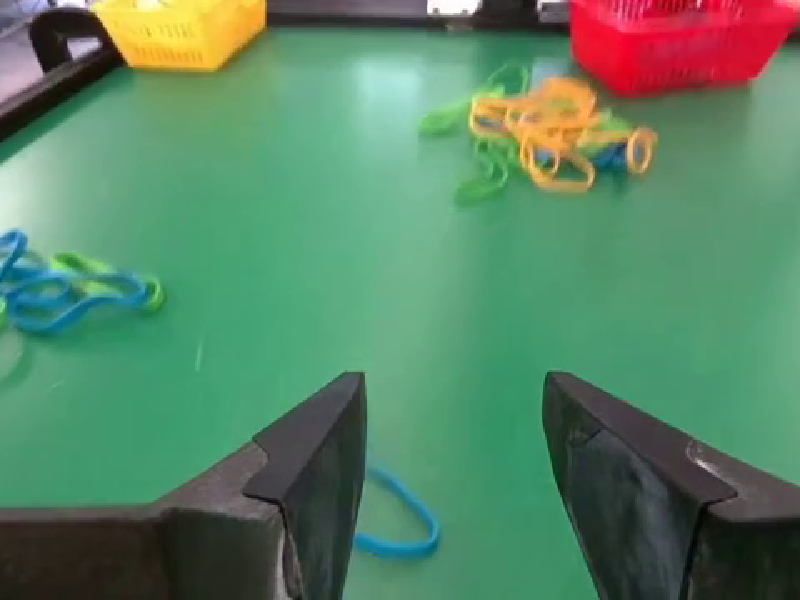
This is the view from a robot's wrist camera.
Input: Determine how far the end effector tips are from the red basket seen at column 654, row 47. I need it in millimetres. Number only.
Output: 397
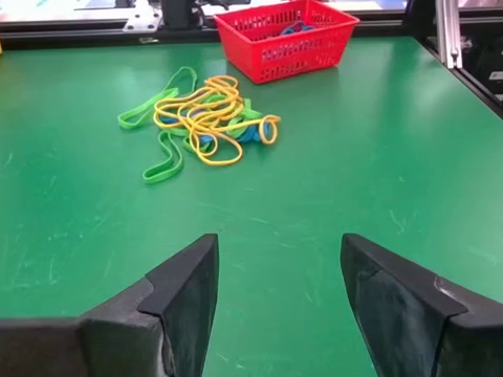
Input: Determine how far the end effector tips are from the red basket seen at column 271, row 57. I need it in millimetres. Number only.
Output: 326
